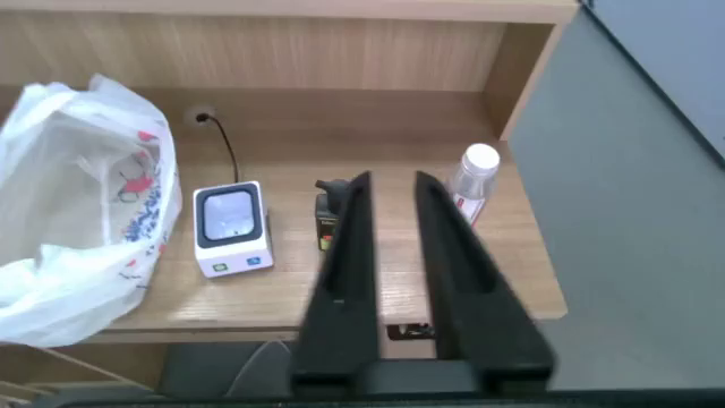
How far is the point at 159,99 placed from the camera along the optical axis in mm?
706

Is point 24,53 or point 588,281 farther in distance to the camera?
point 588,281

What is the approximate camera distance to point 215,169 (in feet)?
2.057

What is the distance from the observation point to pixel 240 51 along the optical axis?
26.25 inches

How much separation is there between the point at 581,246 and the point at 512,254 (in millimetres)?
1024

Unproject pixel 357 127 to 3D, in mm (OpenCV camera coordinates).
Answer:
(-8, -140, 702)

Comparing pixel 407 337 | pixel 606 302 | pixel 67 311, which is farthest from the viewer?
pixel 606 302

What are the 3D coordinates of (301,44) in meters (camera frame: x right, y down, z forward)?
(-0.108, -0.282, 0.664)

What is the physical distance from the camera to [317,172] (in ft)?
2.102

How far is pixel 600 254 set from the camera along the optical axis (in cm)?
140.8

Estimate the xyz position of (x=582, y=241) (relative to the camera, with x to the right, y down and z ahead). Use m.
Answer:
(0.857, 0.157, 1.430)

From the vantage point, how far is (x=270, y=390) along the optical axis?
1026mm

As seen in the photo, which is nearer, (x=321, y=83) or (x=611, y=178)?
(x=321, y=83)

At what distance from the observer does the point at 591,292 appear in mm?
1314

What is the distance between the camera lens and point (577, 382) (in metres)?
1.136

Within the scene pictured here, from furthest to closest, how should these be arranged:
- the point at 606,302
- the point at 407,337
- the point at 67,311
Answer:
the point at 606,302, the point at 407,337, the point at 67,311

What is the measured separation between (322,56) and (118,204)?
42.4 centimetres

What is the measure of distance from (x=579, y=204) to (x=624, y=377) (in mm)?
662

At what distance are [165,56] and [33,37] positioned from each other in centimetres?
19.7

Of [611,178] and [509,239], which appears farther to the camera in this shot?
[611,178]

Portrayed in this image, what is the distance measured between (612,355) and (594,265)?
322 mm

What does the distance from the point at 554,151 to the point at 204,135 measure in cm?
154.9

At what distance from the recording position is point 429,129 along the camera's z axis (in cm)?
71.6
